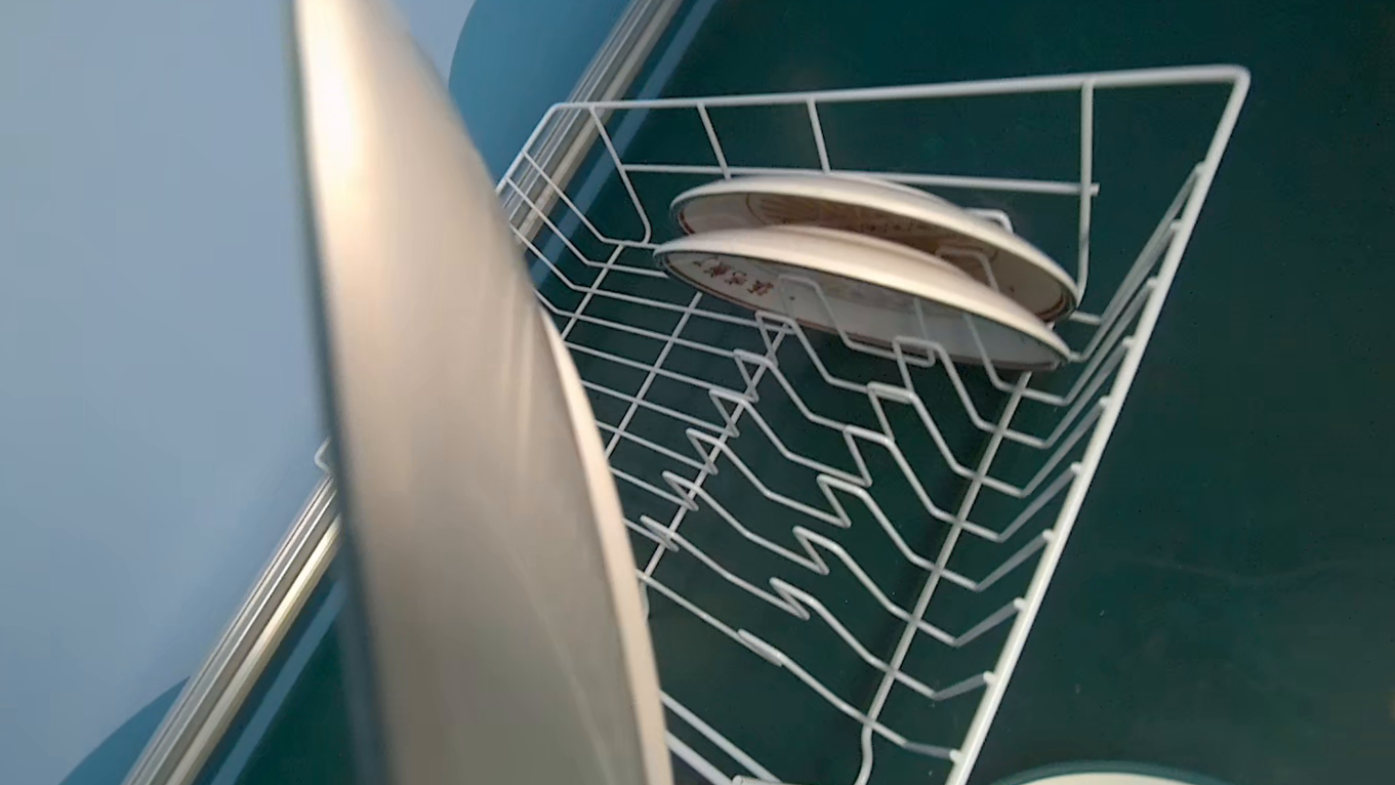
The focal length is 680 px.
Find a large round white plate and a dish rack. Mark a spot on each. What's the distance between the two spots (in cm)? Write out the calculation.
Large round white plate: pixel (856, 204), depth ≈ 26.3 cm
Dish rack: pixel (849, 481), depth ≈ 38.8 cm
Gap in the image plane ≈ 11.5 cm
Depth gap = 38.8 - 26.3 = 12.5 cm
Straight-line distance = √(gap in the image plane² + depth gap²) = √(11.5² + 12.5²) = 17.0 cm
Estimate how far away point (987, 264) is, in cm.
28.1
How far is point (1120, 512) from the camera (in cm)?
32.3
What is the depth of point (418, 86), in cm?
7.3
